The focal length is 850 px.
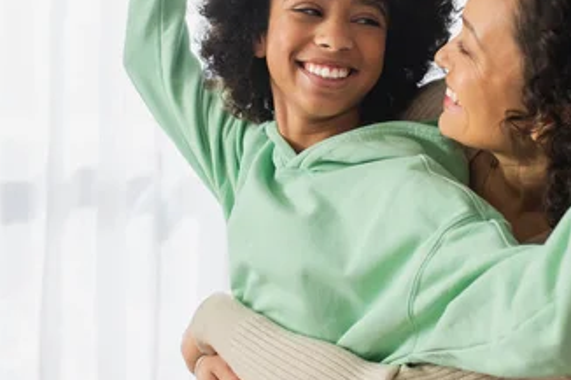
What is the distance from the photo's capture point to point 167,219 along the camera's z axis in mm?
2376

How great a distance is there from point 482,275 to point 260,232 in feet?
1.07

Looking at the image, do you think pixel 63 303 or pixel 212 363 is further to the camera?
pixel 63 303

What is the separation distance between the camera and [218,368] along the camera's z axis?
1.06 metres

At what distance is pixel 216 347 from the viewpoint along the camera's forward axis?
103 centimetres

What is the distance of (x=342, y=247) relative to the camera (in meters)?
0.90

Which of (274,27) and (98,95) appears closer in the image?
(274,27)

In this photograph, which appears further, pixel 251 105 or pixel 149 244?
pixel 149 244

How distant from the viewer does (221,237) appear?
236 cm

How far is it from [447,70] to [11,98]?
1.77 metres

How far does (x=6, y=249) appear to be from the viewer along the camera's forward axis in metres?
2.51

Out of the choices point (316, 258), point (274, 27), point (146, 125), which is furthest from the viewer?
point (146, 125)

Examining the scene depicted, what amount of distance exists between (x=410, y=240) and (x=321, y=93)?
0.88ft

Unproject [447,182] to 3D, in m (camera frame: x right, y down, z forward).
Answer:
(0.16, -0.01, 0.83)

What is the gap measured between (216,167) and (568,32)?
558 millimetres

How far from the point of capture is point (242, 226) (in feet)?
3.32

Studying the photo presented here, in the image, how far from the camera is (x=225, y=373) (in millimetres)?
1046

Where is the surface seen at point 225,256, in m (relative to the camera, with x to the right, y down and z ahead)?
(-0.17, 0.18, 2.37)

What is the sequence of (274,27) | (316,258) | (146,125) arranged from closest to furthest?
(316,258), (274,27), (146,125)

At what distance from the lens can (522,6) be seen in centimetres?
84

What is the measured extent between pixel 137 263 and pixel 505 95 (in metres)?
1.73

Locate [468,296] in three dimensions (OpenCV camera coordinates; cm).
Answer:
(15, 9, 72)

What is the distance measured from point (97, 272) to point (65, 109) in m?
0.47
